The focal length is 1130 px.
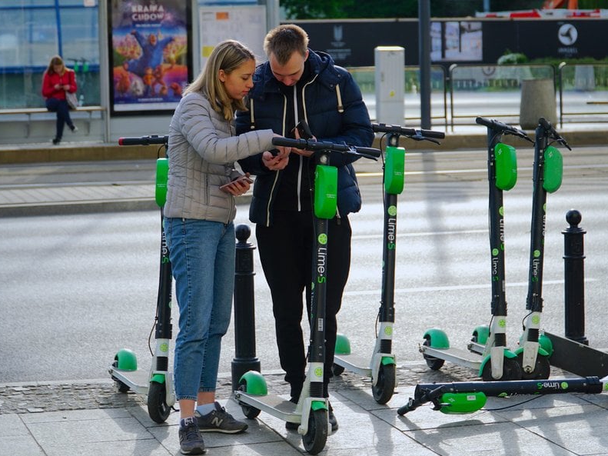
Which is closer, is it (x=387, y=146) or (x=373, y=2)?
(x=387, y=146)

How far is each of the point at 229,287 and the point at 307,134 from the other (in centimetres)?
79

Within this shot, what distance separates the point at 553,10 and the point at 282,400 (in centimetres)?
4652

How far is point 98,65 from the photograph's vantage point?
21.6 meters

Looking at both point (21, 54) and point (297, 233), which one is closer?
point (297, 233)

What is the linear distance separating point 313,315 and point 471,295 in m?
3.94

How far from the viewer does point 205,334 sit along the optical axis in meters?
5.07

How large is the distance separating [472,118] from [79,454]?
66.7ft

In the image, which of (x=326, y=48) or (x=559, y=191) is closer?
(x=559, y=191)

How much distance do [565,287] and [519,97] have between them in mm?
18761

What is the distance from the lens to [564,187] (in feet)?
52.0

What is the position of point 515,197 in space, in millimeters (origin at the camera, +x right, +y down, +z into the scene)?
(2753, -400, 14746)

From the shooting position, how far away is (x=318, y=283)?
5049 mm

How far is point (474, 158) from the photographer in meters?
20.3

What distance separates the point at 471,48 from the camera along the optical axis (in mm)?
37588

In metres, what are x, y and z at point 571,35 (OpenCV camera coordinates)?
(9.53, -6.85, 40.39)

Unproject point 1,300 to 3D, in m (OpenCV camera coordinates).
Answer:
(-2.36, 0.57, 8.77)

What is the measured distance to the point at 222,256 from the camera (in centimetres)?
518

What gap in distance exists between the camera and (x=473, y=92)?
24.5 metres

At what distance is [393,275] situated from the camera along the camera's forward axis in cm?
588

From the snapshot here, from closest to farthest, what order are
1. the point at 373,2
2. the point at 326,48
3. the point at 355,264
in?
the point at 355,264
the point at 326,48
the point at 373,2

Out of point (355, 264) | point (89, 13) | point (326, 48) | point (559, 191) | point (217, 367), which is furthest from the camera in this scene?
point (326, 48)

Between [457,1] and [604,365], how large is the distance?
204ft
